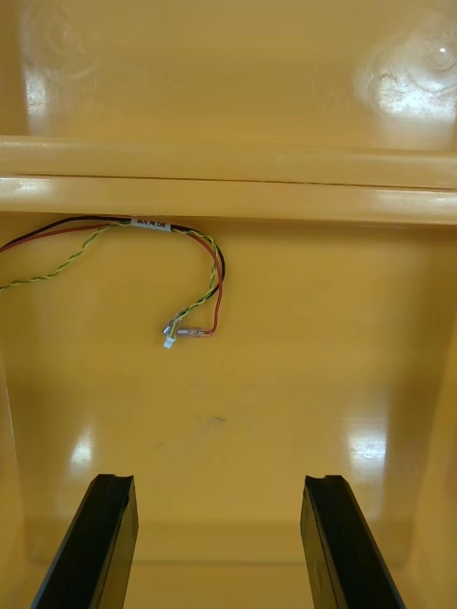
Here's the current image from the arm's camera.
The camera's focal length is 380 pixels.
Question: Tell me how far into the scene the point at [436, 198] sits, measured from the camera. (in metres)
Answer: 0.162 m.

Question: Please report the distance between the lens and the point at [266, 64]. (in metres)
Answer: 0.204 m.

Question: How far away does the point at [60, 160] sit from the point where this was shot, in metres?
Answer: 0.152 m.

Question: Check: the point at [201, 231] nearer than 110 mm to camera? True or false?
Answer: False.

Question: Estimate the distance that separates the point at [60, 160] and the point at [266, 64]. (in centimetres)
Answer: 12.7 cm.

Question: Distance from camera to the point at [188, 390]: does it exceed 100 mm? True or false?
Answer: True.

